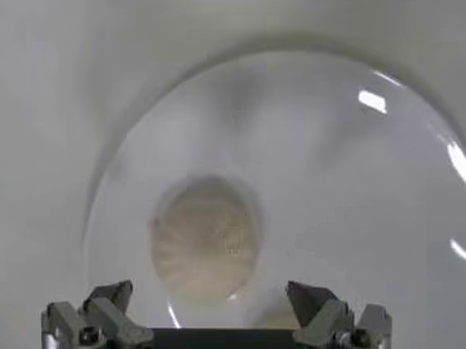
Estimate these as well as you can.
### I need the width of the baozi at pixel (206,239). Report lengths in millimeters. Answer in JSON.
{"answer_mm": 83}

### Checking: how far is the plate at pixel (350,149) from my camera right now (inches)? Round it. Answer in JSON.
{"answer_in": 13}

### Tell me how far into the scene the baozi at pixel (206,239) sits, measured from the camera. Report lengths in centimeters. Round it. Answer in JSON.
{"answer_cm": 32}

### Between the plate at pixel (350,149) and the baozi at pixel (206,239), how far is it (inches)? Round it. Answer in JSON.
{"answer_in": 5}

